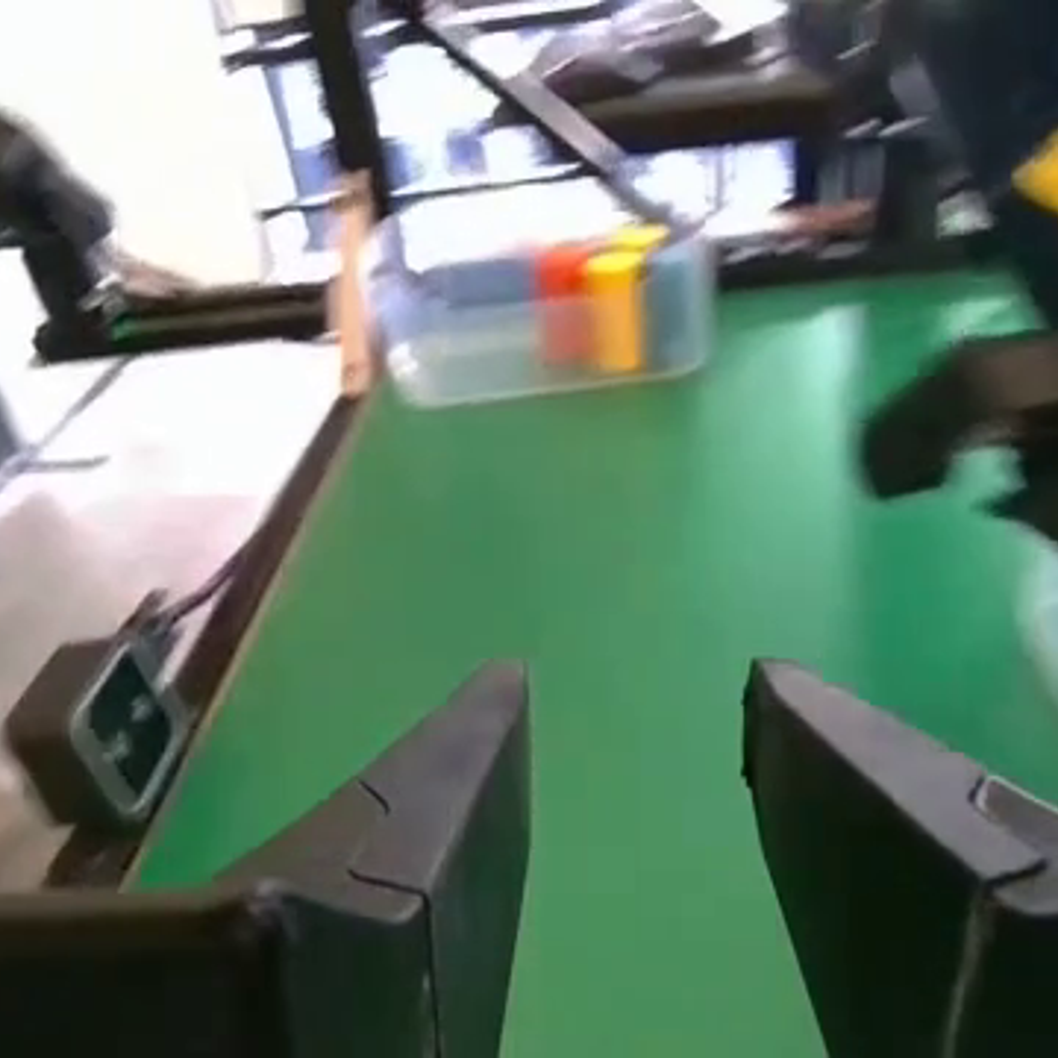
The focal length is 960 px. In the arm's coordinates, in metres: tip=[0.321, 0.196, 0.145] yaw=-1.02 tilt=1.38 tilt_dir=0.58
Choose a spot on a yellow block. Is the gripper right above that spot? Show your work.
Yellow block: pixel (615, 265)
Where the gripper would land: below the picture
Error right in the picture ≈ 0.006 m
Error up in the picture ≈ 0.441 m
Picture right, in the arm's axes = (cos(yaw), sin(yaw)) = (cos(-1.02), sin(-1.02)) = (0.523, -0.852)
Picture up, in the arm's axes = (-sin(yaw), cos(yaw)) = (0.852, 0.523)
Move = error right × picture right + error up × picture up = 0.006 × (0.523, -0.852) + 0.441 × (0.852, 0.523) = (0.379, 0.226) m
Target = tip + move = (0.321, 0.196) + (0.379, 0.226) = (0.700, 0.422) m
Length of the move = √(0.379² + 0.226²) = 0.441 m
Lined up (within 0.02 m)? 0.441 ≥ 0.02, so no
